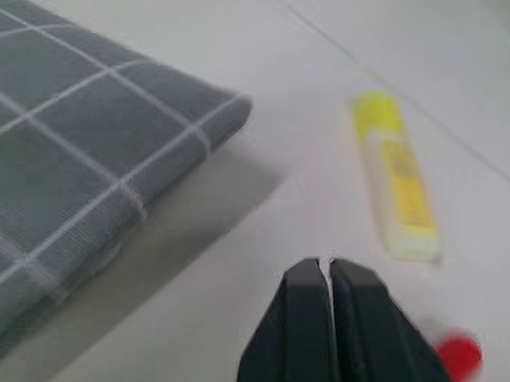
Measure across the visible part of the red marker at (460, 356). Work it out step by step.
Real size ~ 1.6 cm
Edge pixels: (449, 335), (472, 376)
Size in the image = sqrt((472 - 449)**2 + (376 - 335)**2) = 47 px
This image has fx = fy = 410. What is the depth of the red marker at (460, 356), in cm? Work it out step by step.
Depth = focal length * real size / size in the image = 410 * 1.6 / 47 = 14.0 cm
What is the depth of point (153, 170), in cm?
14.3
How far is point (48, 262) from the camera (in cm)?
11.6
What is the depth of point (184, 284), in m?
0.144
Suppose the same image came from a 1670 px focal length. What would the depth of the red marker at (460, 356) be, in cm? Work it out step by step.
Depth = focal length * real size / size in the image = 1670 * 1.6 / 47 = 56.9 cm
